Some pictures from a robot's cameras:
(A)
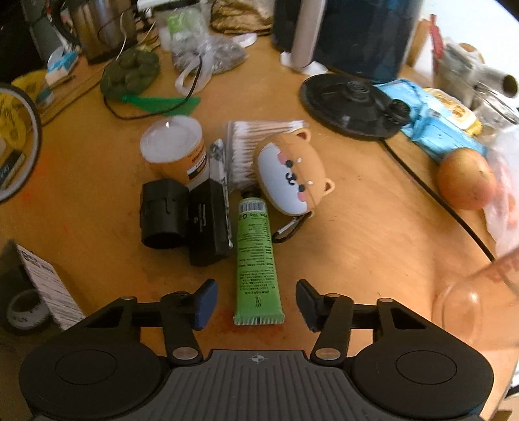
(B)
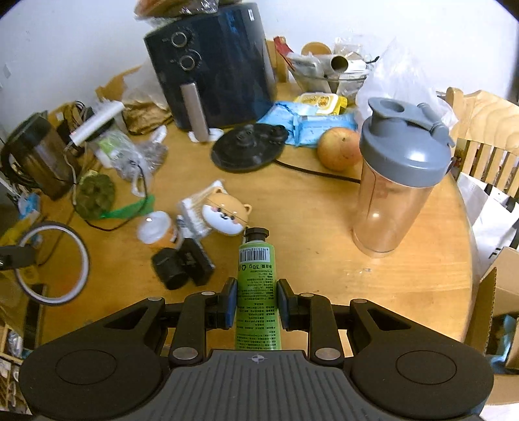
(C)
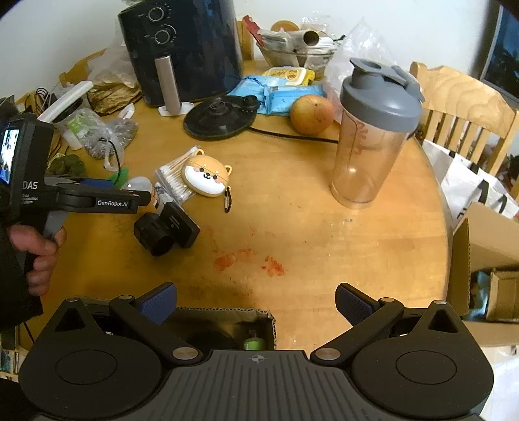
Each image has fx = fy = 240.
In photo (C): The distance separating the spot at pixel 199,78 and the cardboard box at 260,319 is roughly 49.1 centimeters.
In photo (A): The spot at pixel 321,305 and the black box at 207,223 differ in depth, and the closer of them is the spot at pixel 321,305.
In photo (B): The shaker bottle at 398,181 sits 17.9 centimeters from the camera.
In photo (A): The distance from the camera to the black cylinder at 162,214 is 17.4 centimeters.
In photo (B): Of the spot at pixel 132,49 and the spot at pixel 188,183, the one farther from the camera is the spot at pixel 132,49.
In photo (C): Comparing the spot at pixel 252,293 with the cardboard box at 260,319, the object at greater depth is the spot at pixel 252,293.
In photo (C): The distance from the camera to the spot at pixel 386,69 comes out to 17.8 centimeters.
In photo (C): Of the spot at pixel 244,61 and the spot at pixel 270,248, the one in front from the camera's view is the spot at pixel 270,248.
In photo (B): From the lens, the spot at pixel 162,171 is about 49.9 centimeters away.
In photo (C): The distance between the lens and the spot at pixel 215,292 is 28.7 centimeters.
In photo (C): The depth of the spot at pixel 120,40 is 53.2 centimeters.
